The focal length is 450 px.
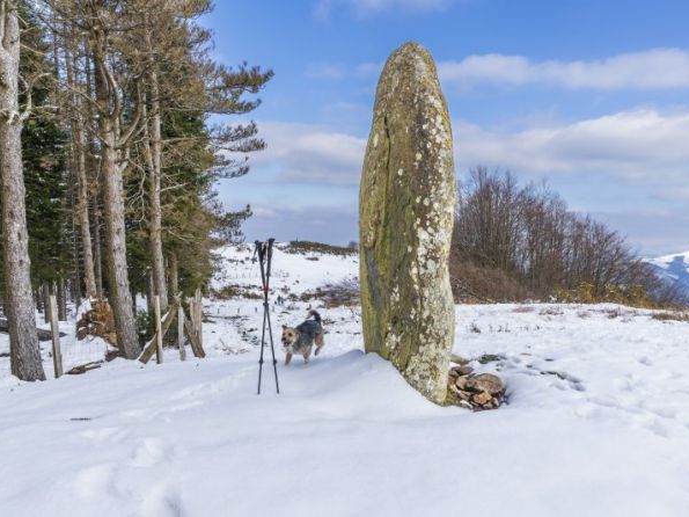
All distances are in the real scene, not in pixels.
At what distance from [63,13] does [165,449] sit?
8758mm

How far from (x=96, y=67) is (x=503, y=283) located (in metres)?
24.0

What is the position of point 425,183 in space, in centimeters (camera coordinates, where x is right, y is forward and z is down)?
(96, 529, -88)

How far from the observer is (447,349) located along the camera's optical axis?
18.2 ft

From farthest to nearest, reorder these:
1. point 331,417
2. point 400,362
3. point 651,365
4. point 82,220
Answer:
point 82,220 > point 651,365 > point 400,362 > point 331,417

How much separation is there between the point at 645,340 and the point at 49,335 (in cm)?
1497

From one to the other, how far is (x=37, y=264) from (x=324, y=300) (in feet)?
49.5

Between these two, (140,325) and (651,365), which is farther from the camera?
(140,325)

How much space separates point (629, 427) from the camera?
4.22 meters

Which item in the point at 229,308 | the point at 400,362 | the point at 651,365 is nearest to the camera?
the point at 400,362

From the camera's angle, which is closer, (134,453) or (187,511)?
(187,511)

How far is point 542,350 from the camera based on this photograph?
8096 millimetres

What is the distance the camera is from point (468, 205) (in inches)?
1353

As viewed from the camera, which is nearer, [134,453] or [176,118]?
[134,453]

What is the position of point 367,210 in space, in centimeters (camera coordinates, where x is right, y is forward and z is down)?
(29, 567, -60)

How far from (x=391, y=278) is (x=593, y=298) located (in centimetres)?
1974

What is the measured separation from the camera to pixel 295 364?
6.71 m

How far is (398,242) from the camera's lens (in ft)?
17.7

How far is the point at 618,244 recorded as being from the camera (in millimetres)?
33707

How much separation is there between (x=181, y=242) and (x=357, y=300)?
11068 millimetres

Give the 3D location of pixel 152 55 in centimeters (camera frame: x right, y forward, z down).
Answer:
(-420, 989, -444)

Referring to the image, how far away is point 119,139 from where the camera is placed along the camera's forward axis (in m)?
10.1

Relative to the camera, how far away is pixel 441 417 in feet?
14.6
